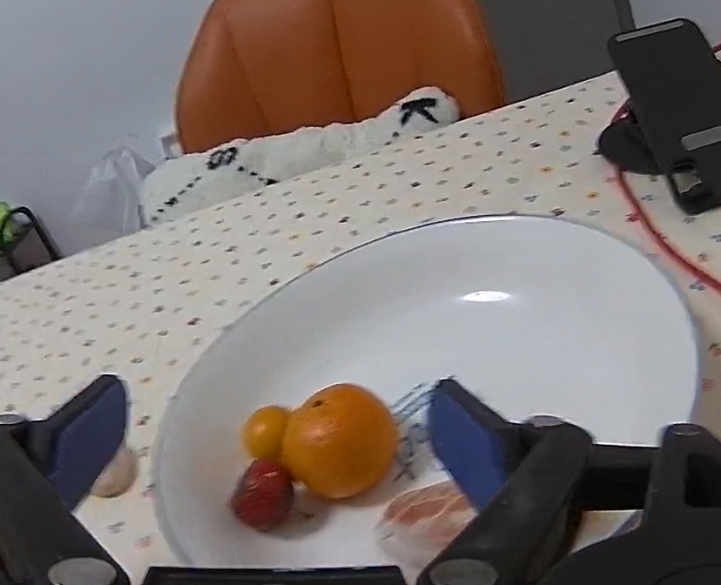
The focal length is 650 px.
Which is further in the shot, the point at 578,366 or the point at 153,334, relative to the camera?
the point at 153,334

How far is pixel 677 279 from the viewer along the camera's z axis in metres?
0.272

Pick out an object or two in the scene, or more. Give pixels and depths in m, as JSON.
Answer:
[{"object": "phone stand", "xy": [683, 111], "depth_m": 0.315}, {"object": "white plate", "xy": [562, 285], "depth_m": 0.266}, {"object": "red strawberry-like fruit", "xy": [261, 494], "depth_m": 0.219}]

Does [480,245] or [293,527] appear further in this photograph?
[480,245]

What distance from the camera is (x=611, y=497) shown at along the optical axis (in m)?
0.090

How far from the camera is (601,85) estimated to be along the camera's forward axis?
46.8 centimetres

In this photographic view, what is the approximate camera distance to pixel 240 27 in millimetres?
828

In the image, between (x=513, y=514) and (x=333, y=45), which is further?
(x=333, y=45)

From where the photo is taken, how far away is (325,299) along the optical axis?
30.9 centimetres

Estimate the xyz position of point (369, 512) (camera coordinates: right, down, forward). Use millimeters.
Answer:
(5, 80, 228)

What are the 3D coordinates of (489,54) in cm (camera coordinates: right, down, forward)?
(14.0, -24.4, 63.7)

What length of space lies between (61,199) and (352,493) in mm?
1890

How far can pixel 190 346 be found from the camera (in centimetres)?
37.3

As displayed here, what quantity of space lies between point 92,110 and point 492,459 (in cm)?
185.5

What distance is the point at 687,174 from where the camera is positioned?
0.309 m

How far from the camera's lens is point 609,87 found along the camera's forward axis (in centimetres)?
46.0
